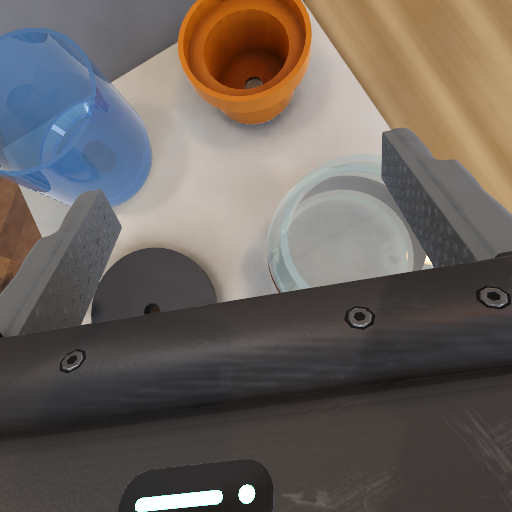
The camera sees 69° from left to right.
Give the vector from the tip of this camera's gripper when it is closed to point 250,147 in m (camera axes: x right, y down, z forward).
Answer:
(0.001, -0.061, 0.159)

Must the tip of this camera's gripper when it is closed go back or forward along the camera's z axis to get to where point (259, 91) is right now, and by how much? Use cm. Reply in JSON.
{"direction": "forward", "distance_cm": 11.2}

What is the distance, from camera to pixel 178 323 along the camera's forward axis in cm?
6.7

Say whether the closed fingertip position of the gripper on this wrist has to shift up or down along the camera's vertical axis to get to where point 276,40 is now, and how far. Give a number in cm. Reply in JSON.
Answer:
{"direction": "up", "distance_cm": 14.1}

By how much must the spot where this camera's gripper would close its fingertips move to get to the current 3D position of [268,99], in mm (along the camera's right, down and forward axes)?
(14, -78, 104)

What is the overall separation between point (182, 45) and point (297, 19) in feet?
0.277

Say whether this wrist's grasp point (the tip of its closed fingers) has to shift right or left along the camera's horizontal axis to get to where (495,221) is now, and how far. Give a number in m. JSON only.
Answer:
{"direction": "right", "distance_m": 0.063}

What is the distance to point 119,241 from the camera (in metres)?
0.312

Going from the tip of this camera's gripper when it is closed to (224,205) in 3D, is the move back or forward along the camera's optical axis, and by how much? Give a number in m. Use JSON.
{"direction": "forward", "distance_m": 0.155}

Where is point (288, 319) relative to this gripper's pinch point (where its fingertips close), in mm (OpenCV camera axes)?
(11, 40, -87)

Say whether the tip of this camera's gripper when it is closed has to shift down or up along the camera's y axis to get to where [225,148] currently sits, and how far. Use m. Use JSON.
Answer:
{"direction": "up", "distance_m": 0.061}

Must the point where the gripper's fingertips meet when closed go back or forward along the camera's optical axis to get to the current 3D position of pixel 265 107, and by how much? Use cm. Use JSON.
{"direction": "forward", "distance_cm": 11.3}

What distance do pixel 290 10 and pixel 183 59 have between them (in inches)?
3.37

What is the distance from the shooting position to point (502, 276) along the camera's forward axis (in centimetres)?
6.1

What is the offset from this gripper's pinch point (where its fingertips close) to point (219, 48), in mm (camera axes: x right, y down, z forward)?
(-23, -136, 145)

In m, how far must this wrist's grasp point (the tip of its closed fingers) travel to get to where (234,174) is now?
0.163

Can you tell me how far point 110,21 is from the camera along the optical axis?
0.356 metres

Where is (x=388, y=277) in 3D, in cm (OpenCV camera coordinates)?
(2.3, 0.4, 6.5)

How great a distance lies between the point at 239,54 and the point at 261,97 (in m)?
0.096

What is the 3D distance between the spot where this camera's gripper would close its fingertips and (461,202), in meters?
0.081
